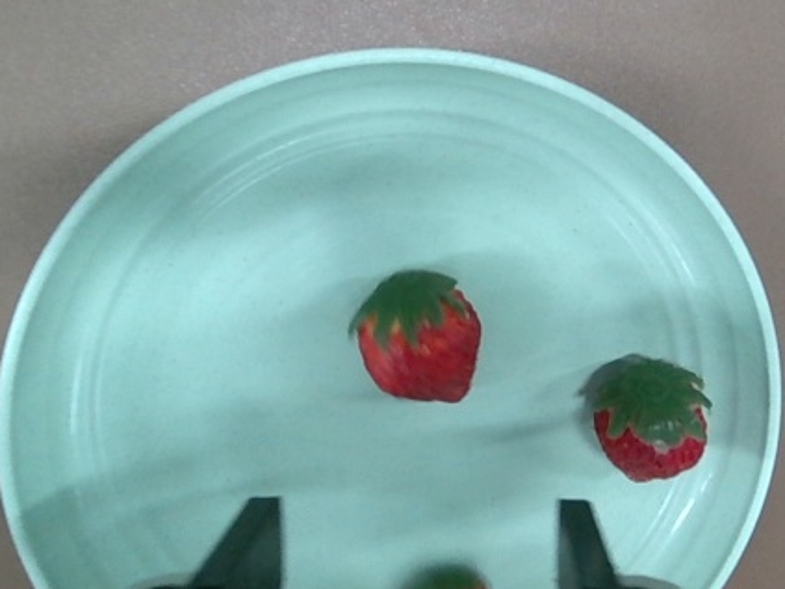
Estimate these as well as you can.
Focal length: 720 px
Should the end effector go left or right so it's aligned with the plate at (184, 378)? left
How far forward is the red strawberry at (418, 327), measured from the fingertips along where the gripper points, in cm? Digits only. 1.3
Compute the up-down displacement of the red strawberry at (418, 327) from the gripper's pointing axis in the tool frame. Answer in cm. up: 4.5
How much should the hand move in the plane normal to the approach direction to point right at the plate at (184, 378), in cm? left: 6.2, then up: 3.0
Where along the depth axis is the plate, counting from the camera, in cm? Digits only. 18.5
